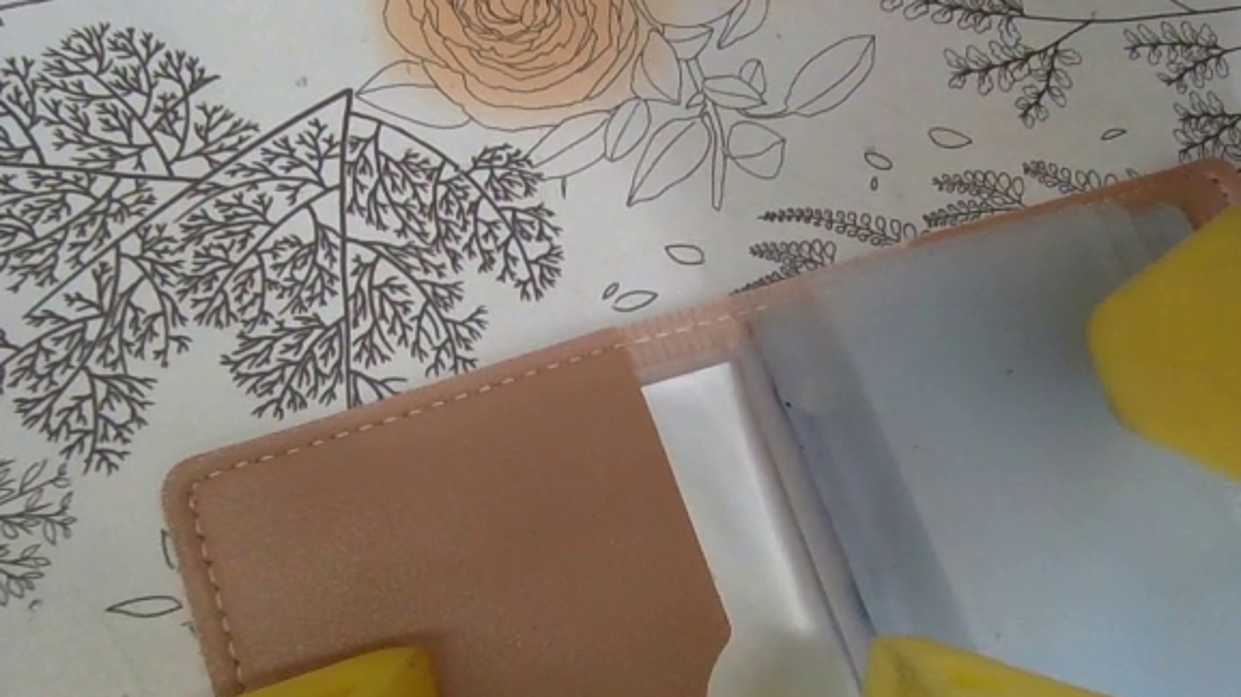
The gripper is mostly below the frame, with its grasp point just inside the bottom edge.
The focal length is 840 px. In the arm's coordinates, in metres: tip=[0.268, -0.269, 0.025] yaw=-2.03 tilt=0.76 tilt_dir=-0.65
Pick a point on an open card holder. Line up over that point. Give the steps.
Open card holder: at (519, 571)
Going straight down, the gripper lands at: (634, 679)
Gap right in the picture ≈ -0.014 m
Gap up in the picture ≈ 0.013 m
Picture right, in the arm's axes = (cos(yaw), sin(yaw)) = (cos(-2.03), sin(-2.03)) = (-0.443, -0.896)
Picture up, in the arm's axes = (-sin(yaw), cos(yaw)) = (0.896, -0.443)
Move = gap right × picture right + gap up × picture up = -0.014 × (-0.443, -0.896) + 0.013 × (0.896, -0.443) = (0.018, 0.007) m
Target = tip + move = (0.268, -0.269) + (0.018, 0.007) = (0.286, -0.262) m
Length of the move = √(0.018² + 0.007²) = 0.019 m
Lined up already (within 0.02 m)? 0.019 < 0.02, so yes
